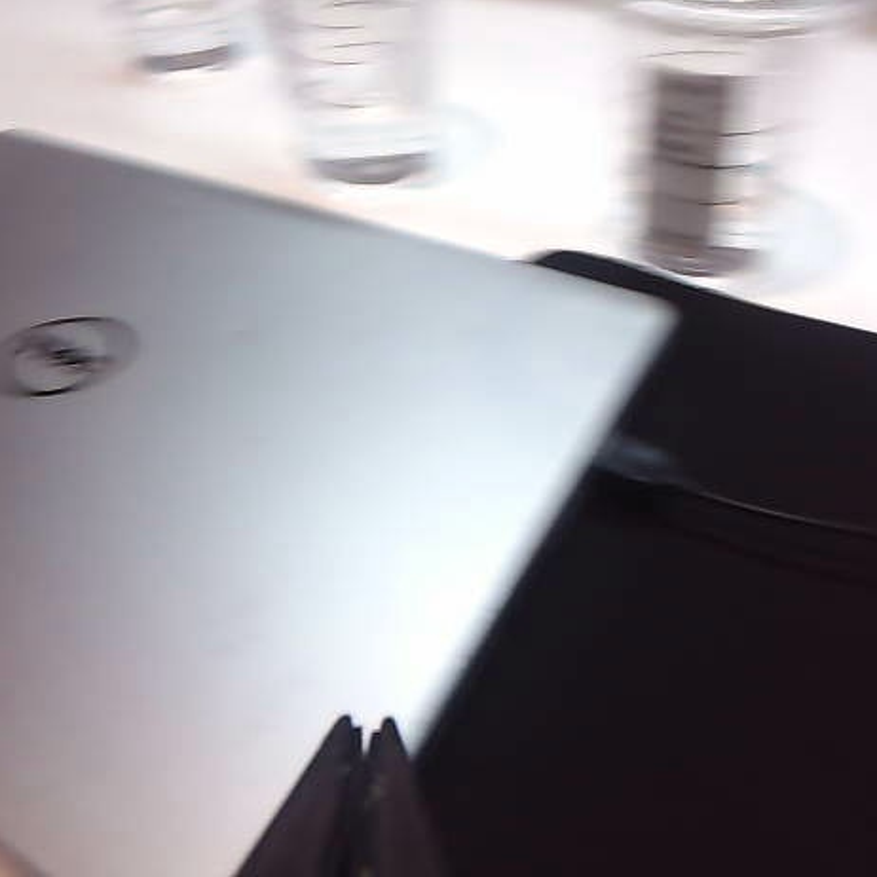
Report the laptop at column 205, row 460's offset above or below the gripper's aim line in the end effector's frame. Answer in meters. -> Down: 0.051 metres.
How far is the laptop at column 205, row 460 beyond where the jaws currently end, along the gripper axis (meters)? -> 0.132 metres.
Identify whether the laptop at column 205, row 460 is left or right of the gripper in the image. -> Left.
